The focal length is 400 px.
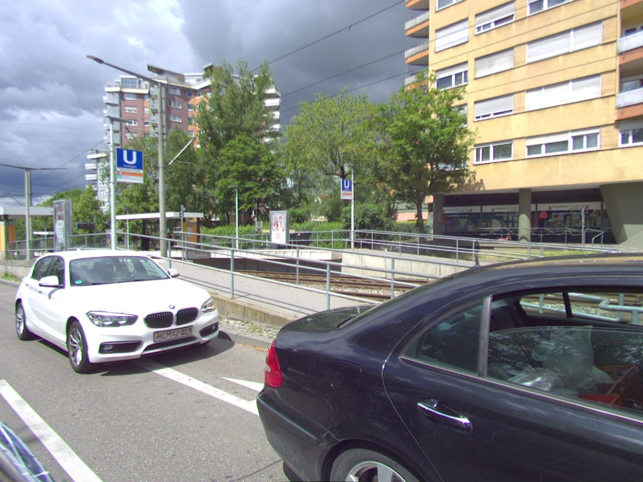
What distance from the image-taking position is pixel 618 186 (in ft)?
72.0

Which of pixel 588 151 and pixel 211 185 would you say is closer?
pixel 588 151

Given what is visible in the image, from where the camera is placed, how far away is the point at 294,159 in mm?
39244

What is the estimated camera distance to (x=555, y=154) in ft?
75.9

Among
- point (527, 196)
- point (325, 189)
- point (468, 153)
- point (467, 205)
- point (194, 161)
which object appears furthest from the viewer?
point (194, 161)

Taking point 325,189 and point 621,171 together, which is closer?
point 621,171

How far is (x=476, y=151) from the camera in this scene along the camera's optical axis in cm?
2715

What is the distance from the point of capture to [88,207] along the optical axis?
7047cm

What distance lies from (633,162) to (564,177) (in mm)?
3168

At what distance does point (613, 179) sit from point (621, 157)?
116 cm

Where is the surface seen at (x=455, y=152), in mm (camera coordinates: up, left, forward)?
(5012, -7807, 23274)

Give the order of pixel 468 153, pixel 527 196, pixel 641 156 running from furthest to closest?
pixel 468 153, pixel 527 196, pixel 641 156

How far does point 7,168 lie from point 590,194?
166 feet

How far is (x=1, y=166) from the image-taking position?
39.7 metres

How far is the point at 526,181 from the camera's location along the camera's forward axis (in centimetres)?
2417

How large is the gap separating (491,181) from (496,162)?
48.3 inches

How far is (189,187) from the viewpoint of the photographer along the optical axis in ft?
176

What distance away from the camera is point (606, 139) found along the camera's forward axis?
2133cm

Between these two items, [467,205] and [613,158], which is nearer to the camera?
[613,158]

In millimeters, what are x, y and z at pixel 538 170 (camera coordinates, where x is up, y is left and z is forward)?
(4043, -12913, 23666)

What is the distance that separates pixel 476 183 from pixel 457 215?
16.5 feet

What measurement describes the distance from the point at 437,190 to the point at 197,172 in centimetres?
3513

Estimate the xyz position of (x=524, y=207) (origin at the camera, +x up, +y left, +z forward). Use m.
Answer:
(2.06, -12.79, 25.13)
